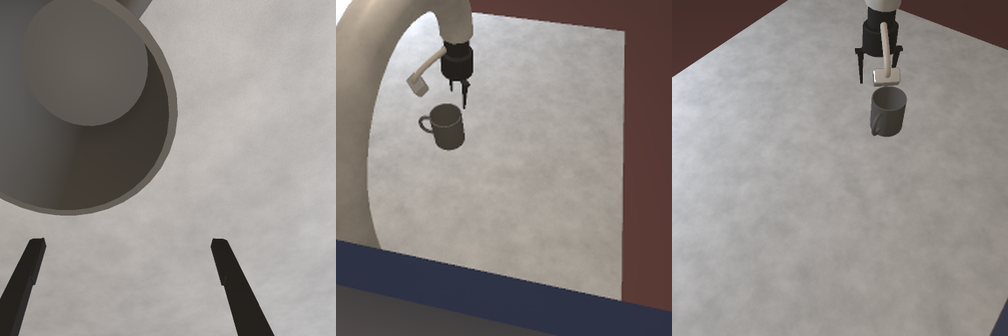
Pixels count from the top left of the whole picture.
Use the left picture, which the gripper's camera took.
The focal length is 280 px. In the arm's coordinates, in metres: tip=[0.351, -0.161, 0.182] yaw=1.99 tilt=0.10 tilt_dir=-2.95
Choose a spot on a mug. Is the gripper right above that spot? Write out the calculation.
Mug: at (52, 100)
Where the gripper would land: (125, 136)
Offset right in the picture ≈ -0.049 m
Offset up in the picture ≈ 0.028 m
Picture right, in the arm's axes = (cos(yaw), sin(yaw)) = (cos(1.99), sin(1.99)) = (-0.407, 0.913)
Picture up, in the arm's axes = (-sin(yaw), cos(yaw)) = (-0.913, -0.407)
Move = offset right · picture right + offset up · picture up = -0.049 · (-0.407, 0.913) + 0.028 · (-0.913, -0.407) = (-0.006, -0.056) m
Goal = tip + move = (0.351, -0.161) + (-0.006, -0.056) = (0.345, -0.217) m
Distance to move = √((-0.006)² + (-0.056)²) = 0.056 m
Lined up (within 0.02 m)? 0.056 ≥ 0.02, so no
